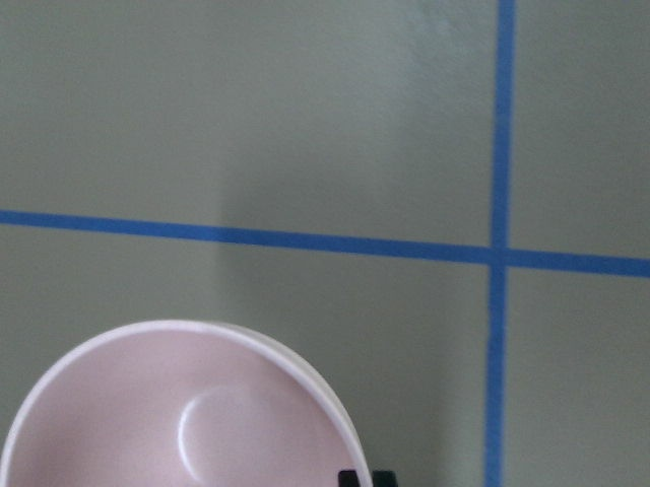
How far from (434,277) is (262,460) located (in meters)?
0.135

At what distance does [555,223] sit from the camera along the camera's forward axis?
260 mm

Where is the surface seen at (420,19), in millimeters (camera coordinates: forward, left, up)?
(279, -57, 133)

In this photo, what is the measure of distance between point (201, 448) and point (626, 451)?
222 millimetres

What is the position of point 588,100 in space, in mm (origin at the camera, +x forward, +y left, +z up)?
(259, -146, 78)

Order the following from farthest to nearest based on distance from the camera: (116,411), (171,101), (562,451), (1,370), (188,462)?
(1,370), (171,101), (562,451), (188,462), (116,411)

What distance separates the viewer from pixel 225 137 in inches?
11.90

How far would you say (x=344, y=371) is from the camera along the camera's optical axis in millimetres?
282

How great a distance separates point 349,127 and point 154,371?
0.576 ft

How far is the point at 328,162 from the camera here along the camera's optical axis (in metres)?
0.288

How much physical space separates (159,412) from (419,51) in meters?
0.241

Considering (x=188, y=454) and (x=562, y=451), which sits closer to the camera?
(x=188, y=454)

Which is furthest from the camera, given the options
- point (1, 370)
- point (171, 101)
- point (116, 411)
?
point (1, 370)

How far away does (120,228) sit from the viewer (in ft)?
1.035

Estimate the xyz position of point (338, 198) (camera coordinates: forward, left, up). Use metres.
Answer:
(0.286, -0.008, 0.027)

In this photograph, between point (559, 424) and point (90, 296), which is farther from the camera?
point (90, 296)

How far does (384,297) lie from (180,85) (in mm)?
192

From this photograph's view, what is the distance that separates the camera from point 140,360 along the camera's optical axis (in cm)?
19.5

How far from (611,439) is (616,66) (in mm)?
204

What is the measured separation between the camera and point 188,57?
0.309 m

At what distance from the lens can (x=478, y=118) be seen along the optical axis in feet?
0.887

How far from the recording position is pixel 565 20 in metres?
0.263
